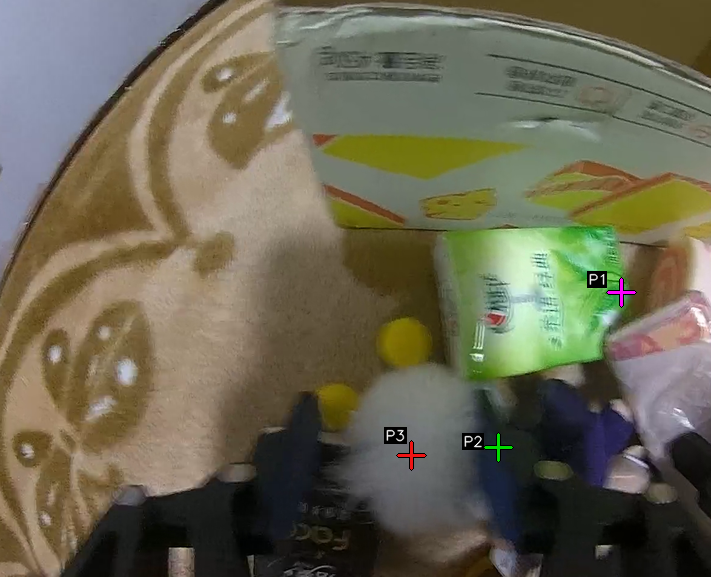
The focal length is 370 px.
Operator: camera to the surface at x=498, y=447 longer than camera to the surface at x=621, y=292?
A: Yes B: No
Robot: B
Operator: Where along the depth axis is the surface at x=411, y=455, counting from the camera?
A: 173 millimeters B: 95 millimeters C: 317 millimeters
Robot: B
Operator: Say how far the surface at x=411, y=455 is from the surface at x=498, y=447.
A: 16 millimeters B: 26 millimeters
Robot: B
